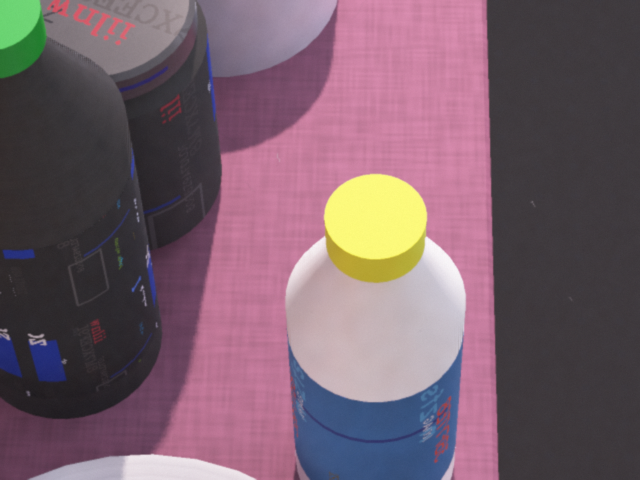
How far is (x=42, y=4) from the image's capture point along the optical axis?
70.1 cm

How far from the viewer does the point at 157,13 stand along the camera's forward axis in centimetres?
69.8

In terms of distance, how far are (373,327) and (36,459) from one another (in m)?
0.17

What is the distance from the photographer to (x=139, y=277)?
0.70 m

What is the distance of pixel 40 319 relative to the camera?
0.68 meters

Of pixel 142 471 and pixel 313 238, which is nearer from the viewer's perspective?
pixel 142 471

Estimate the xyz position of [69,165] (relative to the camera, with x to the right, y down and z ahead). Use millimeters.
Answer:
(-77, -23, 624)

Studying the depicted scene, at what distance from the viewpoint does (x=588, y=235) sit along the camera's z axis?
180.8cm

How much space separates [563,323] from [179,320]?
3.401ft

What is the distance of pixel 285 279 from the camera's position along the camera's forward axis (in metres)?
0.77

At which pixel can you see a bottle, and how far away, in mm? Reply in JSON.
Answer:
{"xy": [375, 341], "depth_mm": 613}

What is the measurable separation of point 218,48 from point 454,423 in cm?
20.2

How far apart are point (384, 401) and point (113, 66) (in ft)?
0.49

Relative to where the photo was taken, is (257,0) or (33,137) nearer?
(33,137)

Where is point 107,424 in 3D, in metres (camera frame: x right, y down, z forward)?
(-0.077, 0.067, 0.733)

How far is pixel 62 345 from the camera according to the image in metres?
0.69

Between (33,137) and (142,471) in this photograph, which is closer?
(33,137)

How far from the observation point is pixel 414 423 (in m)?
0.65
